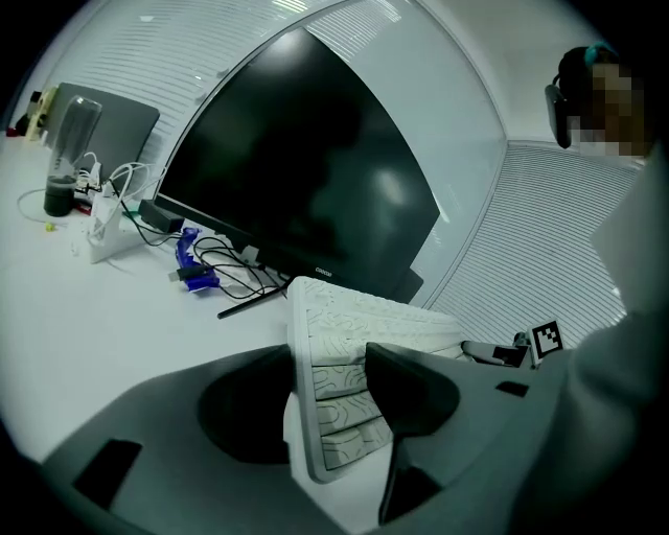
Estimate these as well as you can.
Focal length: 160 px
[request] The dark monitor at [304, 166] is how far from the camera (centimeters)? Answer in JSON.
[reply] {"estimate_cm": 22.4}
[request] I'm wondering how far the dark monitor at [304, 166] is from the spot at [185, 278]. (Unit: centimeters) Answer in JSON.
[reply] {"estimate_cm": 24.6}
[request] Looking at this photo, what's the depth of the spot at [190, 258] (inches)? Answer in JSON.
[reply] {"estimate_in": 8.2}
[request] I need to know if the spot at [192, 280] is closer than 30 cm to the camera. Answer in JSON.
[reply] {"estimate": true}
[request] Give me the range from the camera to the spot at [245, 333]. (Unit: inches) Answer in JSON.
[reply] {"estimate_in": 8.2}
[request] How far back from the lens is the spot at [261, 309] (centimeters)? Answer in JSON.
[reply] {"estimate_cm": 27.7}
